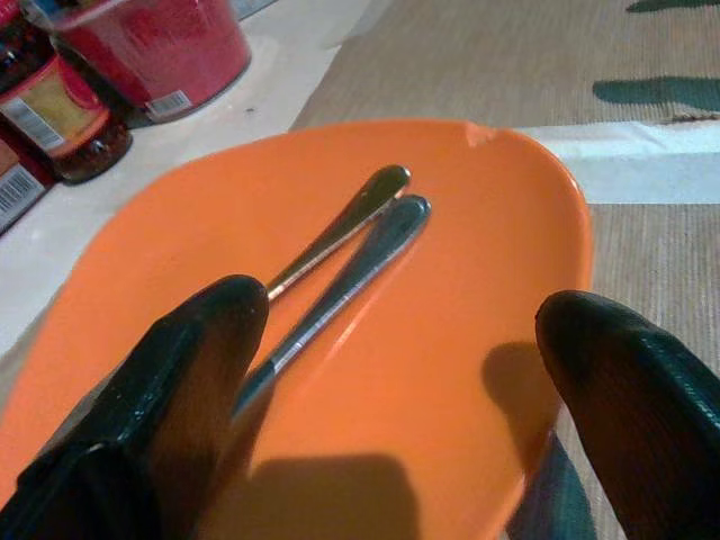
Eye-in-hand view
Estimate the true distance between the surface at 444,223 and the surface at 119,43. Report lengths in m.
Approximately 0.268 m.
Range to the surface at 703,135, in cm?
That's 15.9 cm.
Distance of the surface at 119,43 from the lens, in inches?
11.8 in, roughly.
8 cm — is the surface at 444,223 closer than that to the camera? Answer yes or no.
no
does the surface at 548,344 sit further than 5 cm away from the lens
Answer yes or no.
yes
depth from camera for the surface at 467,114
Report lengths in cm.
Maybe 21.5 cm.
